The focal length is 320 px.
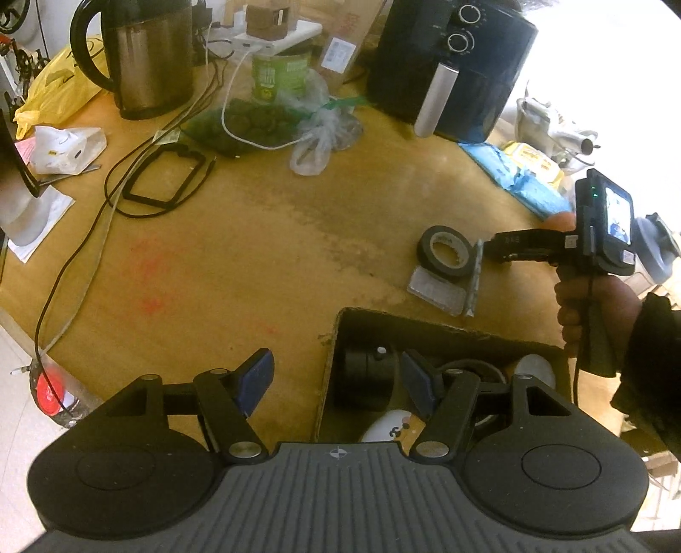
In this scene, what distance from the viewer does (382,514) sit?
43mm

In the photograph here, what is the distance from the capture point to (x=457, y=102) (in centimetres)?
44.9

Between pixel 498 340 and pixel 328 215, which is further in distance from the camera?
pixel 328 215

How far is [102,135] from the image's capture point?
13.87 inches

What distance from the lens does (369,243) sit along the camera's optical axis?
366mm

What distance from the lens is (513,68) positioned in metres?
0.375

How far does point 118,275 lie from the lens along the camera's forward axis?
11.23 inches

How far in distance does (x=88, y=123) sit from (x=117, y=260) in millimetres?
371

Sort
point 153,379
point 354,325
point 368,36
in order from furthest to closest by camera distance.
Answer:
point 368,36, point 354,325, point 153,379

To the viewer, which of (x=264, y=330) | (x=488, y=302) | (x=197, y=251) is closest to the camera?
(x=264, y=330)

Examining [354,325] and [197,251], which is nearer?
[354,325]

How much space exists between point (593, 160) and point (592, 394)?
48.8 centimetres

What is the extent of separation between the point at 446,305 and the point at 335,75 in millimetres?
418

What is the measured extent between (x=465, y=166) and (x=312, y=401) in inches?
17.77

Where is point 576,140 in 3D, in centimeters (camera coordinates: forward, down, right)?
(39.3, -25.0, 41.5)

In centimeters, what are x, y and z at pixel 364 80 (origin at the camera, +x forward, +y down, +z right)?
(58.5, -44.1, 5.8)

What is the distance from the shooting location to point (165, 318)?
276 mm

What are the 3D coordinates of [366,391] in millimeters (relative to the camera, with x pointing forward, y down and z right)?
(226, 80, 21)

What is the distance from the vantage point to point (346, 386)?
226 mm

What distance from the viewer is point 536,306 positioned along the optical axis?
0.371 metres

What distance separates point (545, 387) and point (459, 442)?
0.132 ft

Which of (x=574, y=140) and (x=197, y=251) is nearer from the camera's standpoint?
(x=197, y=251)

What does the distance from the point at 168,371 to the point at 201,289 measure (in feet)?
0.295
